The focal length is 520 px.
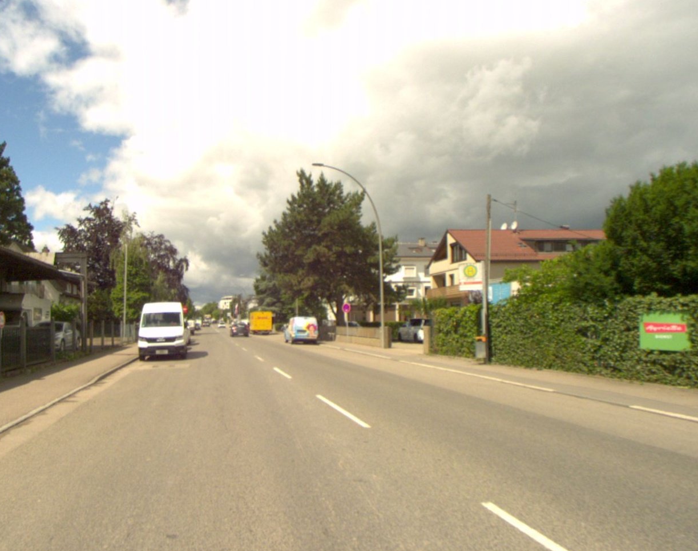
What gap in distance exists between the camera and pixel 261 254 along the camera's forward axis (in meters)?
40.0

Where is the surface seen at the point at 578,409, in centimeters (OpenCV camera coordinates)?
(404, 253, 1058)

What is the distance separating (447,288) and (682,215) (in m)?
41.6

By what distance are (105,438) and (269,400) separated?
369 centimetres

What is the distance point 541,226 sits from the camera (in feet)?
187

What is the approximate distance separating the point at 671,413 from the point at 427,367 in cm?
884

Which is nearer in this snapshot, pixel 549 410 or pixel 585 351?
pixel 549 410

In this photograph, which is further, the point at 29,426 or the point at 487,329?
the point at 487,329

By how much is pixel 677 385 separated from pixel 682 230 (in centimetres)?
312

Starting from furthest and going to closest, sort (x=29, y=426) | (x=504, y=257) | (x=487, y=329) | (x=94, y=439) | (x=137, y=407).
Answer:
(x=504, y=257), (x=487, y=329), (x=137, y=407), (x=29, y=426), (x=94, y=439)

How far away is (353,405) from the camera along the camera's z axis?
9456 millimetres

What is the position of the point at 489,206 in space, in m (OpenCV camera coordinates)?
(5.42, -2.76, 23.97)

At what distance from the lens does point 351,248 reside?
120 feet

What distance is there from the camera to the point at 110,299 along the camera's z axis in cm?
4840

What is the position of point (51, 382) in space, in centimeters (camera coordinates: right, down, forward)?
(-812, 286, 1254)

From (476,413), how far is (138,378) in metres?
10.0

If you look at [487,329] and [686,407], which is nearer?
[686,407]

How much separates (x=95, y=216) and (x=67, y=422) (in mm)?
59933

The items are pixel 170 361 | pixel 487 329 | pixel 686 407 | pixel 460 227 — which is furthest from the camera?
pixel 460 227

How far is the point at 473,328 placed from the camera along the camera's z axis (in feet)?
65.2

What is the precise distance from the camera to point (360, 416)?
847 centimetres

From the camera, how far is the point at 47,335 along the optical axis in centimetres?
1598

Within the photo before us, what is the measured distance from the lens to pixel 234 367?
17904 millimetres
